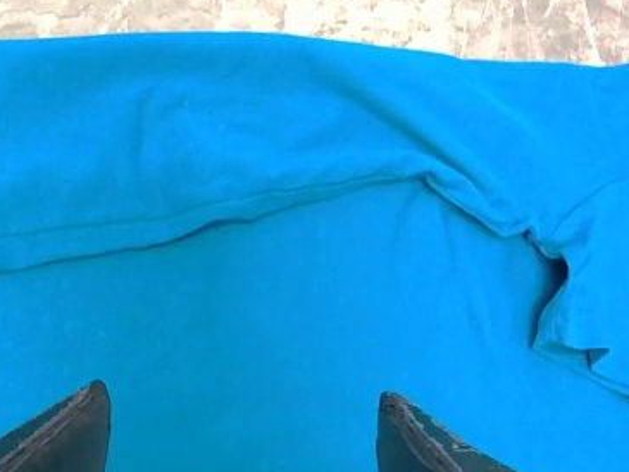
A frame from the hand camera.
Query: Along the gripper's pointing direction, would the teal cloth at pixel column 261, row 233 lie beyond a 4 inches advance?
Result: Yes
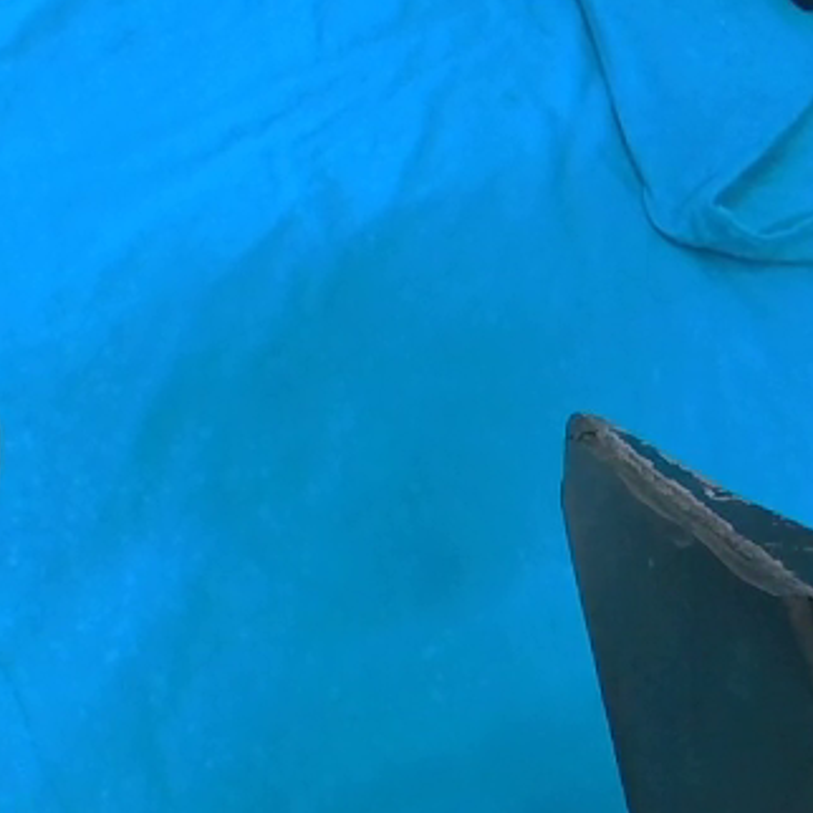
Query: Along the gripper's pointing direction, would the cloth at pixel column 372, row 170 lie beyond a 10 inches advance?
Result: No
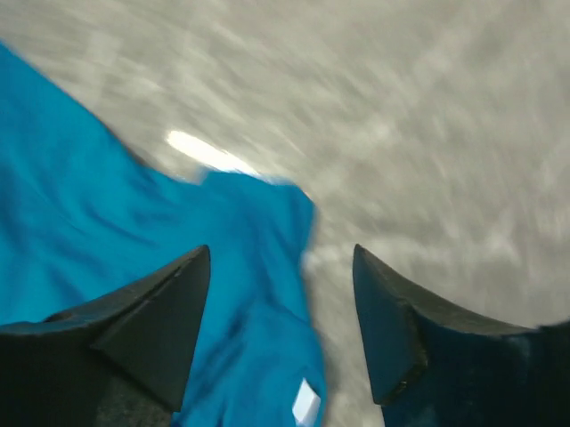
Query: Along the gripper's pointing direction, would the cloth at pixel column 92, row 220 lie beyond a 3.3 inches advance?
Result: Yes
